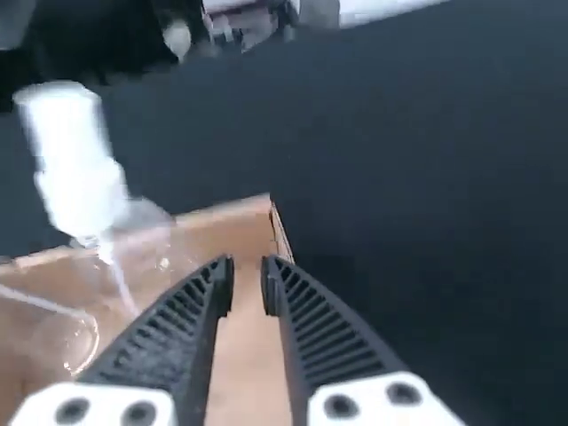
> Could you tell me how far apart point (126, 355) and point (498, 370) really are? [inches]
6.7 inches
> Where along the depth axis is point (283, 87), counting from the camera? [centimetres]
30.3 centimetres
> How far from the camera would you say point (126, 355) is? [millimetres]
89 millimetres
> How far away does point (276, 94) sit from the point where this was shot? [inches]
11.8 inches
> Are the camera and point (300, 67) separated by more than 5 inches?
Yes
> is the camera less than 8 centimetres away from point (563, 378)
No
